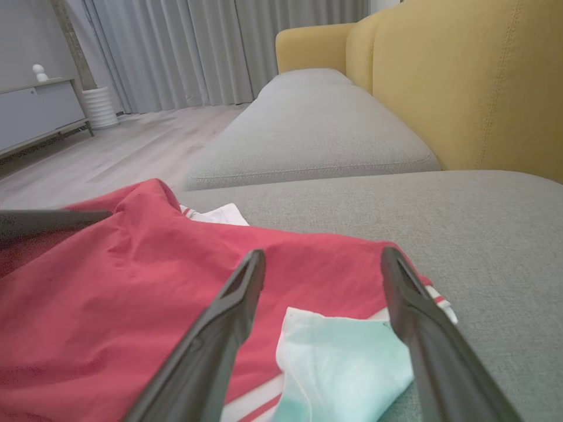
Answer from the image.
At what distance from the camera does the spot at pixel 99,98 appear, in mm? About 3062 millimeters
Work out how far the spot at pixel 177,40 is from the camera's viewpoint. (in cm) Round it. About 346 centimeters
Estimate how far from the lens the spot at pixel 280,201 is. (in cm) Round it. About 36 centimeters
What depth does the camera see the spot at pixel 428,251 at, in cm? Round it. About 24 centimeters
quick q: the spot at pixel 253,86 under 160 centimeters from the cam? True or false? False
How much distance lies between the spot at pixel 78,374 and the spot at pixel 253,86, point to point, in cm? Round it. About 377 centimeters
